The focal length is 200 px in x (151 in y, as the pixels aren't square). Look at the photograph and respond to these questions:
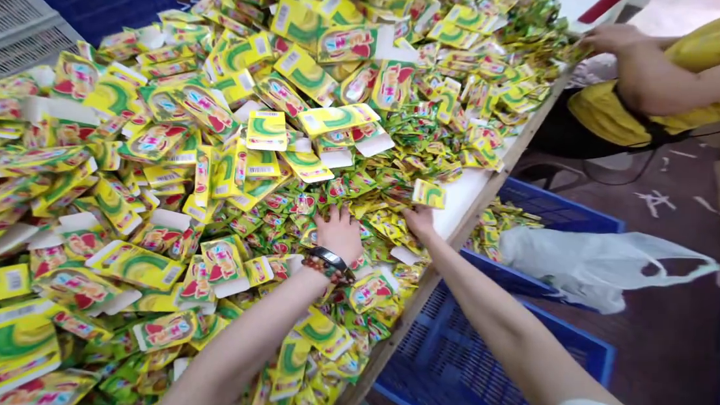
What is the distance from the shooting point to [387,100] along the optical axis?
0.361m

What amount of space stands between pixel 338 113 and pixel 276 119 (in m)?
0.098

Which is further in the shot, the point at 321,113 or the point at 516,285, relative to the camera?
the point at 516,285

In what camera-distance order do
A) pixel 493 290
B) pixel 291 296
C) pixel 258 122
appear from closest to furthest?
pixel 291 296, pixel 258 122, pixel 493 290

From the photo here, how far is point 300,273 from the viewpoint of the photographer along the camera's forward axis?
0.872 ft

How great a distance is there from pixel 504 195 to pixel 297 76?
1.260 meters

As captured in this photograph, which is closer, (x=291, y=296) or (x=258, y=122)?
(x=291, y=296)

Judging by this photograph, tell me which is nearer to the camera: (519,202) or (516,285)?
(516,285)

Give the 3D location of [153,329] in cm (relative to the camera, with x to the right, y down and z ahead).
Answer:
(-31.6, 26.0, 24.6)

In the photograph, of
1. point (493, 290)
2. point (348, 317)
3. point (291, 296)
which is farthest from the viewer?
point (348, 317)

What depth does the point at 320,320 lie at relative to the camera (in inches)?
13.69

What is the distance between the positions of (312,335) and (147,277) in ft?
0.973

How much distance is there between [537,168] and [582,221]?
79.3 centimetres

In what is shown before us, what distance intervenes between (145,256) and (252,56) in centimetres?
46.1

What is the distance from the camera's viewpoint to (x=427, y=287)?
47.6 cm

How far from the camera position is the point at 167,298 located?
26.8 centimetres

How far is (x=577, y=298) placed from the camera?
0.887 meters

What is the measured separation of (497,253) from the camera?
3.142 feet

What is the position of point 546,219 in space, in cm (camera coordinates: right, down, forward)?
(87.1, 10.7, 128.6)

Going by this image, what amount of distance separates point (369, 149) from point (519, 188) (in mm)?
1116

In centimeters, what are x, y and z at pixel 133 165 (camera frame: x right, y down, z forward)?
(-34.1, -7.5, 22.8)

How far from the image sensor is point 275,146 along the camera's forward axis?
0.257 metres

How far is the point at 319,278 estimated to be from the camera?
0.891ft
